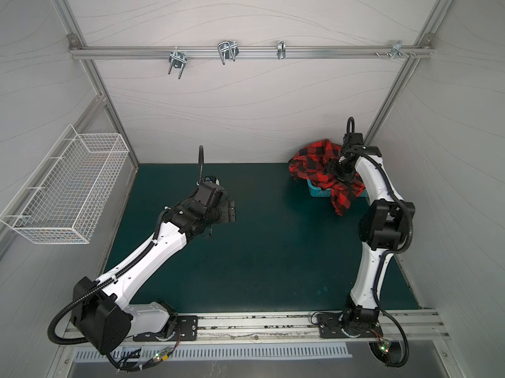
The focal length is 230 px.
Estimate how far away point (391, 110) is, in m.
1.01
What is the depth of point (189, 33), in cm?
79.5
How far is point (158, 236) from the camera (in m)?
0.50
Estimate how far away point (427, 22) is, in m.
0.78
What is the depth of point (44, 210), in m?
0.64
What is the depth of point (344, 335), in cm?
73.5
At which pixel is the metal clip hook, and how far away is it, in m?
(281, 52), 0.803 m
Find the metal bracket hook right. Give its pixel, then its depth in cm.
(397, 49), 78.7 cm
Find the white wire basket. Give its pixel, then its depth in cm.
(54, 202), 67.5 cm
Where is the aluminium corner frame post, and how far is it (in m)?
(74, 40), 0.786 m
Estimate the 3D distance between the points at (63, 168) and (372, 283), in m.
0.96
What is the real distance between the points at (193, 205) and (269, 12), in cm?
66.6
